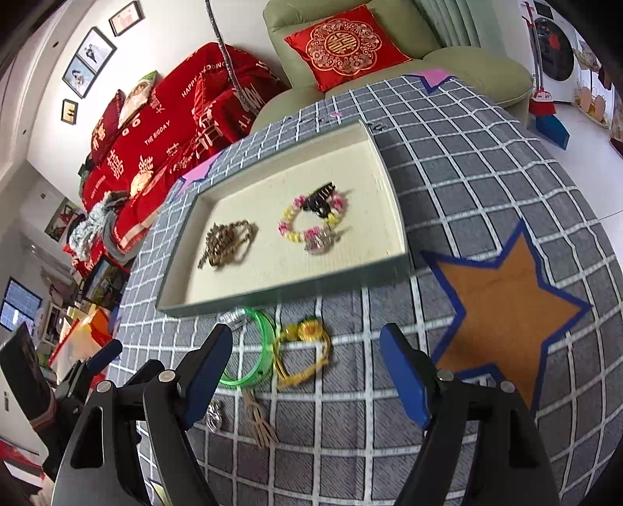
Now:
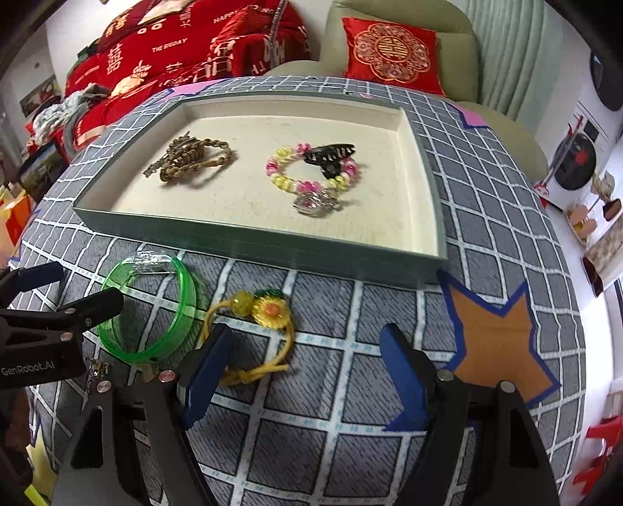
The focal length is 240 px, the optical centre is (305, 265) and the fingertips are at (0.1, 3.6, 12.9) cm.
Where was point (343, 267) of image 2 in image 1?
[351, 283]
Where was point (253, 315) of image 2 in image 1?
[299, 337]
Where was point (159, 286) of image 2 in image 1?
[238, 338]
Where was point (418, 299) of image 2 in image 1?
[412, 284]
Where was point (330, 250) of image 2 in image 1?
[339, 277]
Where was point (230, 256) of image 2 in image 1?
[277, 303]
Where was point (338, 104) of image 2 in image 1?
[312, 144]
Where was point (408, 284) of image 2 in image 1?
[402, 276]
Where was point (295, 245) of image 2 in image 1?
[316, 280]
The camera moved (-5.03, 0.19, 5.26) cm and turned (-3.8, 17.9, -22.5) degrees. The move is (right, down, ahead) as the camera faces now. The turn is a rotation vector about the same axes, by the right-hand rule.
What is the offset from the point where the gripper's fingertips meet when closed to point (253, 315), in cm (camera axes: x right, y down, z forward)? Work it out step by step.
In image 1: (299, 337)
Lens distortion: small
With the camera's turn undone = (299, 337) rotated by (3.8, -17.9, 22.5) degrees = (197, 302)
Shift in x = 197 - 253 = -56 px
Pixels from centre = 197 - 305 = -108 px
Depth = (focal length * move right - pixels from centre * move ahead) / shift = (240 * (-5.03) - (-108) * 5.26) / (-56) = (-1207.2 - (-568.08)) / (-56) = -639.12 / (-56) = 11.4 cm
Right of the camera = (x - centre x) * depth / focal length = (253 - 305) * 11.4 / 240 = -2.5 cm
Down from the camera = (y - centre y) * depth / focal length = (315 - 265) * 11.4 / 240 = 2.4 cm
Offset = (right, down, depth) - fingertips = (-2.5, 2.4, 11.4) - (0.1, 3.6, 12.9) = (-2.6, -1.2, -1.5) cm
Between the fingers? maybe
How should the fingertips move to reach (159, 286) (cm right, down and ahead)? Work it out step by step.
In image 1: (238, 338)
Lens distortion: too large to triangulate
Depth by eye ~ 13.4 cm
Right of the camera ~ -9.4 cm
Down from the camera ~ 1.3 cm
Offset = (right, down, depth) - fingertips = (-9.4, 1.3, 13.4) - (0.1, 3.6, 12.9) = (-9.5, -2.3, 0.5) cm
Between the fingers? no
